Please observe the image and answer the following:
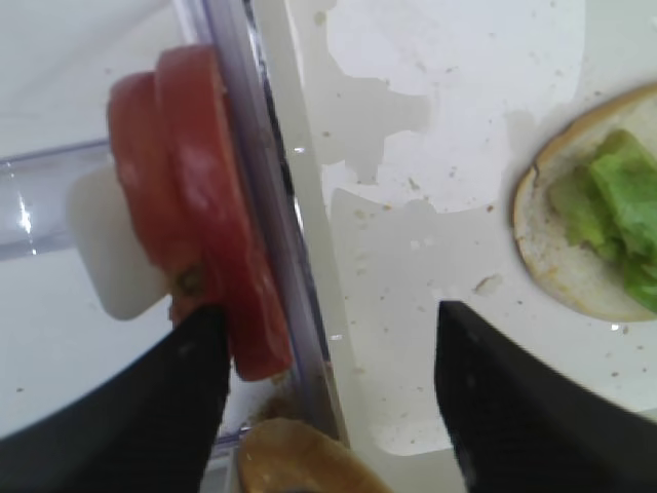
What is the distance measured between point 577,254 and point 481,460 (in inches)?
4.41

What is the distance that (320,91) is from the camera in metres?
0.16

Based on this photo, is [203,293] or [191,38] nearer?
[203,293]

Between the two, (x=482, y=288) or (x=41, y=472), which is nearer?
(x=41, y=472)

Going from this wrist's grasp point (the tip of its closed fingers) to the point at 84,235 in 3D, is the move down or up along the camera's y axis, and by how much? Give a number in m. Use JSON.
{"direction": "up", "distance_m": 0.025}

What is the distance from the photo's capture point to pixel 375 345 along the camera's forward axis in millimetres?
206

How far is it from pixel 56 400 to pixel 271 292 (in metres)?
0.14

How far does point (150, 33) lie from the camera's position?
0.506ft

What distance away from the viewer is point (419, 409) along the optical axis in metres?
0.22

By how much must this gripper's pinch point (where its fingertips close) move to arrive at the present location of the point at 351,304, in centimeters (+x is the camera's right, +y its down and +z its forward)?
(0.7, 0.4, 7.6)

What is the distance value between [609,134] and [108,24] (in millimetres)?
158

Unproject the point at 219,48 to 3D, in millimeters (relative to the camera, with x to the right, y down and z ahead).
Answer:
(-34, -54, 157)

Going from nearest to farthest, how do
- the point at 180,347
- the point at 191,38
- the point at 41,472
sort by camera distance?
the point at 41,472
the point at 180,347
the point at 191,38

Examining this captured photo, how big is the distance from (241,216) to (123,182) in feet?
0.09

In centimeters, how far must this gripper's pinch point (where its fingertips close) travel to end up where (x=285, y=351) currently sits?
2.5

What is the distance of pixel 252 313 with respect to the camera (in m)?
0.13

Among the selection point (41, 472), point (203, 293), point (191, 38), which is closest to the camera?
point (41, 472)

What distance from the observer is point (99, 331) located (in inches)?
7.73

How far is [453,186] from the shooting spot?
179 millimetres

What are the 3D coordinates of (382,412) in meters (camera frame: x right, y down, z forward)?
(0.023, 0.084, 0.222)

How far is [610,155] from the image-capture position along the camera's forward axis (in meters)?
0.15

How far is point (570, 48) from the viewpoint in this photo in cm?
16.2

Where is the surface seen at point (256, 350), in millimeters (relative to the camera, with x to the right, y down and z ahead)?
(-19, 34, 133)

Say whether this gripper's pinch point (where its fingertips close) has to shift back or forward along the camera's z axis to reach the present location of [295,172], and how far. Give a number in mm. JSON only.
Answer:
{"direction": "forward", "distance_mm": 52}

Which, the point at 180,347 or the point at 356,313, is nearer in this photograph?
the point at 180,347

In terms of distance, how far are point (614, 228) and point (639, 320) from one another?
0.205 feet
